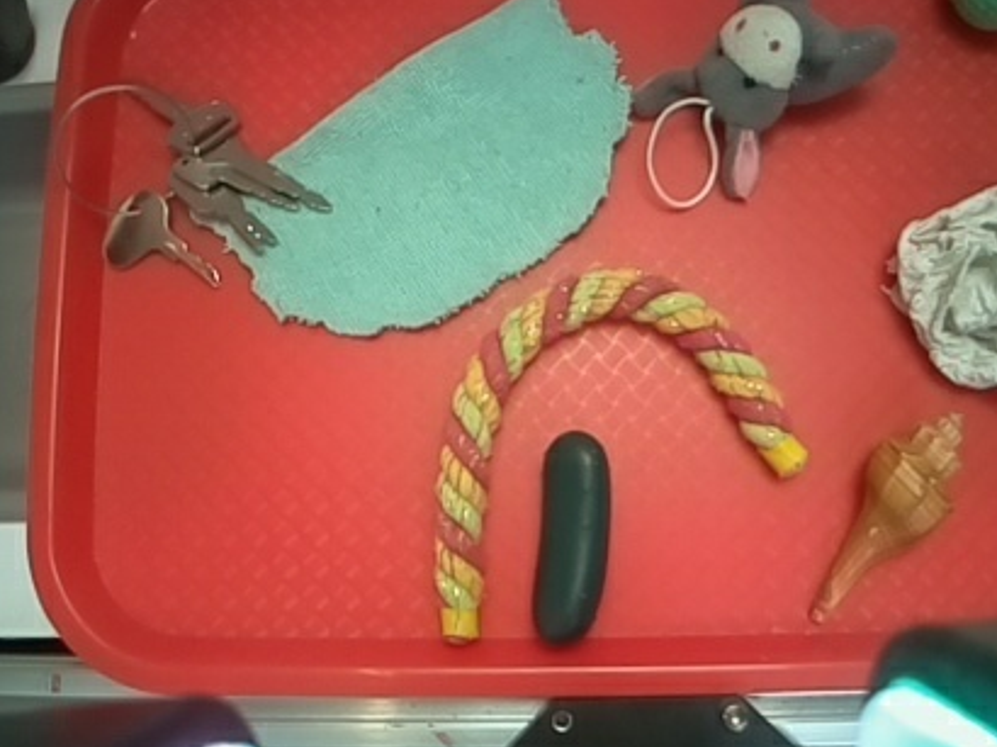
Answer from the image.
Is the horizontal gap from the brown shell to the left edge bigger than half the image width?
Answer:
yes
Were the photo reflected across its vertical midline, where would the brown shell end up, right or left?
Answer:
left
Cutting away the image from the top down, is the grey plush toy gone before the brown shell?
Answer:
yes
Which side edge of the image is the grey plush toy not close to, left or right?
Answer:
left
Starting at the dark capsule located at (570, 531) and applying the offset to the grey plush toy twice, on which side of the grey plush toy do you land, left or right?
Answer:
right
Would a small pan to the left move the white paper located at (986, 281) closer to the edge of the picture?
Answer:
yes
